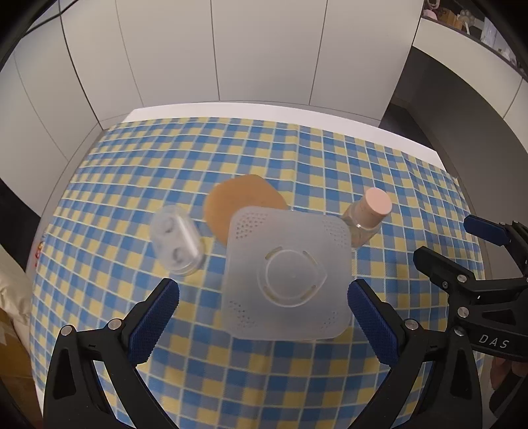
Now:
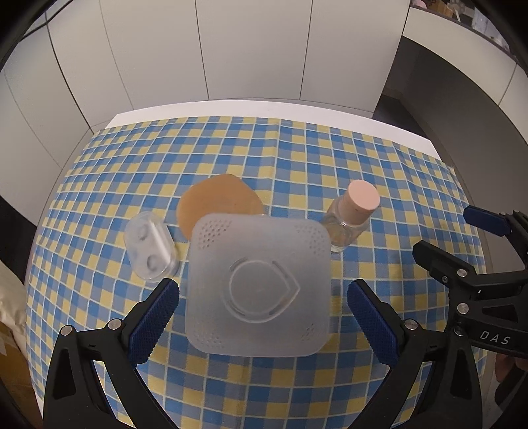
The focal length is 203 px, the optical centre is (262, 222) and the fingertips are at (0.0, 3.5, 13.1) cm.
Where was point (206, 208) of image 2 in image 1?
[234, 204]
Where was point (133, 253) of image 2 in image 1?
[158, 245]
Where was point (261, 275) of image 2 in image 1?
[294, 263]
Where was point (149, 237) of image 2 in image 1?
[176, 230]
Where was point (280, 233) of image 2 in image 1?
[309, 226]
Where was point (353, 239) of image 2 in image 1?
[366, 240]
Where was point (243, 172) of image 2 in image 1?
[266, 173]
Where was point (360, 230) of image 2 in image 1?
[372, 233]
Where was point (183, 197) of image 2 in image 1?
[211, 193]
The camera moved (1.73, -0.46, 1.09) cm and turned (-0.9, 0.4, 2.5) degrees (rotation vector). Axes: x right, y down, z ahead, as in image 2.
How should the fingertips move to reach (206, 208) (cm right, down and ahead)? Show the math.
Match in image 1: (234, 204)
Lens distortion: small
Without the rotation = (234, 204) rotated by (0.9, -0.4, -2.5) degrees = (232, 202)
Parallax in x = 232 − 206 = 26 px
Pixels from centre = 232 − 262 = -30 px
Depth = (focal length × move right − pixels from centre × move ahead) ÷ parallax = (203 × 1.73 − (-30) × 1.09) ÷ 26 = (351.19 − (-32.7)) ÷ 26 = 383.89 ÷ 26 = 14.8 cm
Right of the camera = (x − centre x) × depth ÷ focal length = (206 − 262) × 14.8 ÷ 203 = -4.1 cm
Down from the camera = (y − centre y) × depth ÷ focal length = (208 − 222) × 14.8 ÷ 203 = -1.0 cm
From the fingertips = (right, down, depth) − fingertips = (-4.1, -1.0, 14.8) − (0.0, 3.5, 13.1) = (-4.1, -4.5, 1.7) cm
Is that point where the fingertips would close? no
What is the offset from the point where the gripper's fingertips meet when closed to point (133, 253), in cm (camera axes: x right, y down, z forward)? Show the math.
Match in image 1: (158, 245)
Lens distortion: too large to triangulate
Depth by eye ≈ 13.1 cm
Right of the camera ≈ -9.8 cm
Down from the camera ≈ 2.4 cm
From the fingertips = (right, down, depth) − fingertips = (-9.8, 2.4, 13.1) − (0.0, 3.5, 13.1) = (-9.8, -1.1, 0.0) cm
Is that point where the fingertips would close? no
